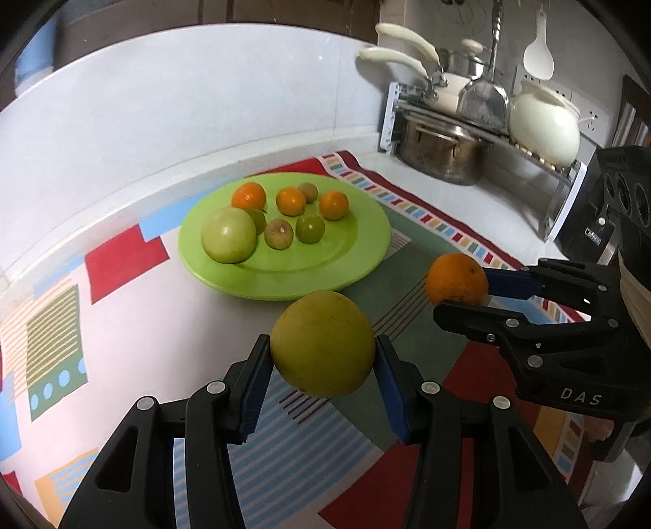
(1) Jaw opening for the big yellow-green fruit at (322, 340)?
Solution: Around 4.7 cm
